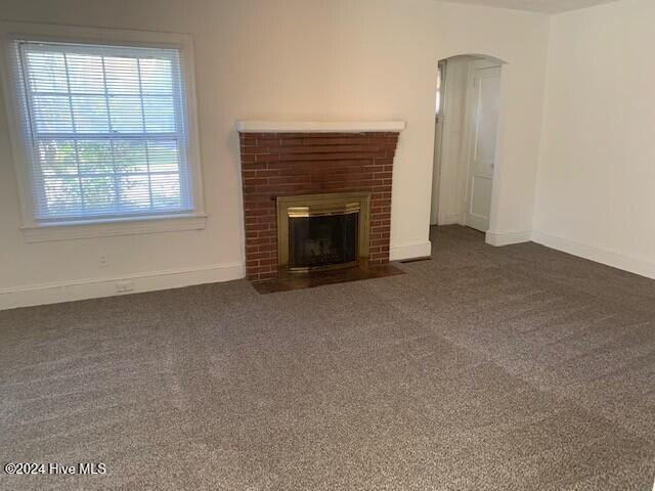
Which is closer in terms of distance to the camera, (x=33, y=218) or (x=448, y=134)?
(x=33, y=218)

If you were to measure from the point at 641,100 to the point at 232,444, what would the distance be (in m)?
4.66

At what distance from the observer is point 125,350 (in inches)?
121

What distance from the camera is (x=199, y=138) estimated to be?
13.1 feet

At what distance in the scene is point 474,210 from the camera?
6414 mm

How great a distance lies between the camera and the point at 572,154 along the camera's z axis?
5.16 meters

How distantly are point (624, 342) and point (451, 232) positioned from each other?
3191 mm

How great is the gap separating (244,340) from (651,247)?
3.93 meters

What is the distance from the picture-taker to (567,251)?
17.5 feet

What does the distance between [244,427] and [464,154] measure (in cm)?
523

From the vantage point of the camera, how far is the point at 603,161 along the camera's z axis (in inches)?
190

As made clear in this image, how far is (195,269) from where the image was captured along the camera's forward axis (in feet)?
14.0

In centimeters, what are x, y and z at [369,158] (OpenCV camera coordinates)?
(42, -86, 460)

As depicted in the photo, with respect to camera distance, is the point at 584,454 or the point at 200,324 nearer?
the point at 584,454

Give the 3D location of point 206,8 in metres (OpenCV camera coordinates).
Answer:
(-0.99, -1.93, 3.81)

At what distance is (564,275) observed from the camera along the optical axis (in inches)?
179

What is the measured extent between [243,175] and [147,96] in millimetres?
991

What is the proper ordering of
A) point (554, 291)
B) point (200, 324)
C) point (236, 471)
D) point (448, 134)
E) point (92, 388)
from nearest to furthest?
1. point (236, 471)
2. point (92, 388)
3. point (200, 324)
4. point (554, 291)
5. point (448, 134)

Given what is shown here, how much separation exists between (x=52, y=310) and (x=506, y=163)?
4.83m

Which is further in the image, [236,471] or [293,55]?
[293,55]

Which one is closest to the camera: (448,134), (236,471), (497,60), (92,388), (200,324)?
(236,471)

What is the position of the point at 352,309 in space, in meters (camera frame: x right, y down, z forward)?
(0.20, 0.51, 3.74)

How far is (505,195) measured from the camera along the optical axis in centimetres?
553
